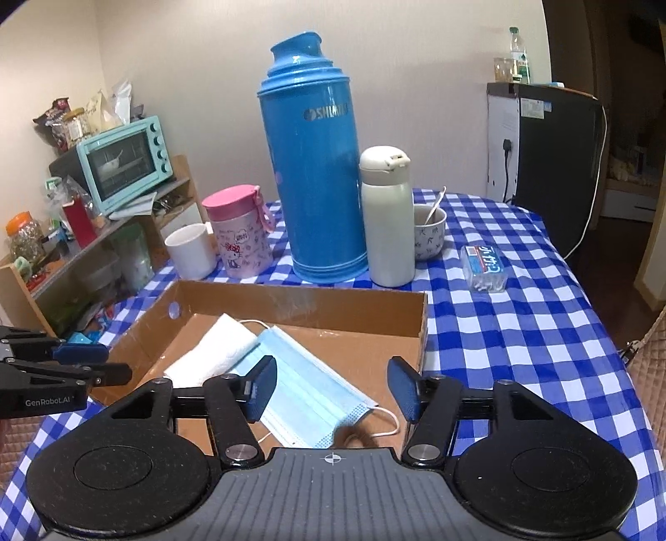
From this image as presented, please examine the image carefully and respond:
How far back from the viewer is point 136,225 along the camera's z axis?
1006 millimetres

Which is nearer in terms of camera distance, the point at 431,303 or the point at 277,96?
the point at 277,96

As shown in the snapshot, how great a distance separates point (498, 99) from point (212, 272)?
3.073 ft

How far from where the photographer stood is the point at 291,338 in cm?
37.0

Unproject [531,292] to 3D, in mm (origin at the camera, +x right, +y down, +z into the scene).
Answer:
(281, 7, 374)

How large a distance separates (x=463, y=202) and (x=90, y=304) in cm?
126.5

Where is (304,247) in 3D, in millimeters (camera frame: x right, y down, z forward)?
(-40, -60, 453)

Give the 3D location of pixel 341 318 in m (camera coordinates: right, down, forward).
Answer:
(0.011, 0.036, 0.360)

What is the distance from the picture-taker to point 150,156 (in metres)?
1.051

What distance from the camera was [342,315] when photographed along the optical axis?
1.167 feet

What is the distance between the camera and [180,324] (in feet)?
1.358

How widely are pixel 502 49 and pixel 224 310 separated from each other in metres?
1.146

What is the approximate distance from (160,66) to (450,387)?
1.482 meters

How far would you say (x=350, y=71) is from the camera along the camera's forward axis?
0.882 metres

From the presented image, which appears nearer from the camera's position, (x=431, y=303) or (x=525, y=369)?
(x=525, y=369)

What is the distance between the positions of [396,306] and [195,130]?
47.37 inches

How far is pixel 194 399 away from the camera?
8.4 cm

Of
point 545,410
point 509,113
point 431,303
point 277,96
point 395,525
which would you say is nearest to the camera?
point 395,525

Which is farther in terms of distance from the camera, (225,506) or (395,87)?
(395,87)

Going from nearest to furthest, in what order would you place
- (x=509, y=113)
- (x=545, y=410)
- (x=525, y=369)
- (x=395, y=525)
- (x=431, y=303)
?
(x=395, y=525) → (x=545, y=410) → (x=525, y=369) → (x=431, y=303) → (x=509, y=113)

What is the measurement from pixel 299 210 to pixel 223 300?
0.161 m

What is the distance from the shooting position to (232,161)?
3.802ft

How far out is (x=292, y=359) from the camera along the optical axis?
342mm
